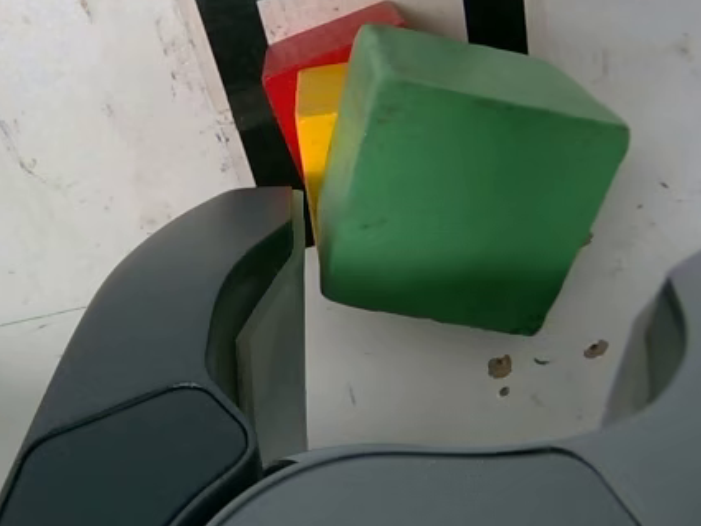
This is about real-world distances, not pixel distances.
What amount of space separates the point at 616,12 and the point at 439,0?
55 millimetres

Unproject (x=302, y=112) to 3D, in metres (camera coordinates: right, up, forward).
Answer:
(-0.011, 0.033, 0.144)

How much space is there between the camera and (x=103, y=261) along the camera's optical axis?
24.0cm

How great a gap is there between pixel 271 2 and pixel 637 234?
0.512ft

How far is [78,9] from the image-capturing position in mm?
193

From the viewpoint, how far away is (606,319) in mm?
269

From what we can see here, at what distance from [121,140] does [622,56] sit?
0.546 feet

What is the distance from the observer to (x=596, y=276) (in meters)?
0.26

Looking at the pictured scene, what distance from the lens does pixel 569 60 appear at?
0.703ft

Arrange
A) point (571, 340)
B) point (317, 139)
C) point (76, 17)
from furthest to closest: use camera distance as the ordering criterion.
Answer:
1. point (571, 340)
2. point (76, 17)
3. point (317, 139)

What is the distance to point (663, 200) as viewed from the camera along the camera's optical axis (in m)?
0.24

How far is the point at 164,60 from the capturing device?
0.20 m

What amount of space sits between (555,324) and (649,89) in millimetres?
95

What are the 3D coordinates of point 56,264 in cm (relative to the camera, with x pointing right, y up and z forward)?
(-11.4, -0.1, 23.9)

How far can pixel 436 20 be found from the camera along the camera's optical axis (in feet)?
0.67

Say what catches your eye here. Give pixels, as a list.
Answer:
- green cube [469,178]

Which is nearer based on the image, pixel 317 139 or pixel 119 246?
pixel 317 139

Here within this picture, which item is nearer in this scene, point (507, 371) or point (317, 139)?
point (317, 139)
